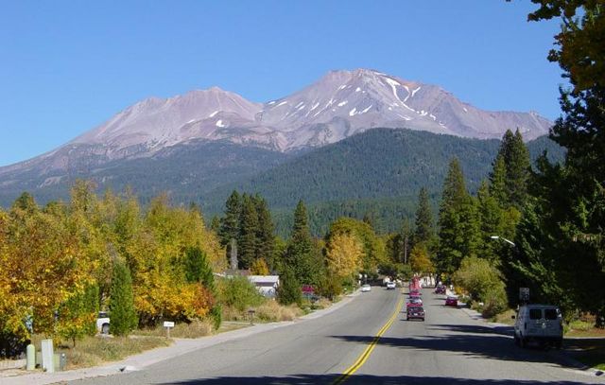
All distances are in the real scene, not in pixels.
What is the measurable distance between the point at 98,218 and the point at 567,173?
26.9 metres

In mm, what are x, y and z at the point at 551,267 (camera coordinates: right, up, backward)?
(10282, -3083, -33750)

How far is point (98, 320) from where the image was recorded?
4091 centimetres

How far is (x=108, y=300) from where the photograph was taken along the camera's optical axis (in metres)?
39.4

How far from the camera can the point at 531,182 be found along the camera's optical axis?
32.0 m

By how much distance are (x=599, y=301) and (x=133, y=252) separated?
23.1m

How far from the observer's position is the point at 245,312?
198 ft

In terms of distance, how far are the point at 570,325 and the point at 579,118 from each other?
72.5 ft

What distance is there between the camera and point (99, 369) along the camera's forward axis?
24859 mm

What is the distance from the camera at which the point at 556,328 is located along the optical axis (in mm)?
33875

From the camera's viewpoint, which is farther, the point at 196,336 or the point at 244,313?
the point at 244,313

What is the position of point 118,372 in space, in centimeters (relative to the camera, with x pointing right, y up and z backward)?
(-548, -535, -2438)

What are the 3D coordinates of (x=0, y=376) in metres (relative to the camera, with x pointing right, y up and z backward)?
(-8.10, -4.94, -21.92)

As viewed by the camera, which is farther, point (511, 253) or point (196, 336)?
point (511, 253)

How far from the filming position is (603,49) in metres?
11.1

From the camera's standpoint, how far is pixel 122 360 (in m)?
27.8

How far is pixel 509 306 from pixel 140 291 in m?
31.1

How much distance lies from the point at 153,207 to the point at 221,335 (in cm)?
2064

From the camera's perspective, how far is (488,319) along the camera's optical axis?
66.9m

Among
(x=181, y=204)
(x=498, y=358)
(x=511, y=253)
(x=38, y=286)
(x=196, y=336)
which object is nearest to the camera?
(x=38, y=286)

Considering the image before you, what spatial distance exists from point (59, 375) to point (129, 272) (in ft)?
48.5

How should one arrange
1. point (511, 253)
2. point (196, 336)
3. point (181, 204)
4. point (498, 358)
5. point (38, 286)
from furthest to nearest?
point (181, 204) → point (511, 253) → point (196, 336) → point (498, 358) → point (38, 286)

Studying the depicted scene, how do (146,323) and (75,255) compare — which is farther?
(146,323)
